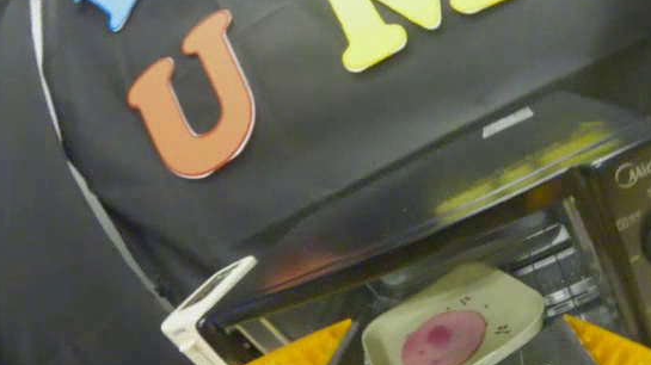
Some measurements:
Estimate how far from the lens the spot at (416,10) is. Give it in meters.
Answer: About 0.554 meters
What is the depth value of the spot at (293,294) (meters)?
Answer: About 0.245 meters
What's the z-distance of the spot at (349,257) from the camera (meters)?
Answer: About 0.236 meters
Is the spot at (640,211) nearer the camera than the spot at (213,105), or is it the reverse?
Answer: The spot at (640,211)
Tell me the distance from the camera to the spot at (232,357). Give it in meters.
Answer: About 0.283 meters
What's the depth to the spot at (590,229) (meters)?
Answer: About 0.160 meters
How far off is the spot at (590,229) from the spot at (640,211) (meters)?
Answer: About 0.029 meters
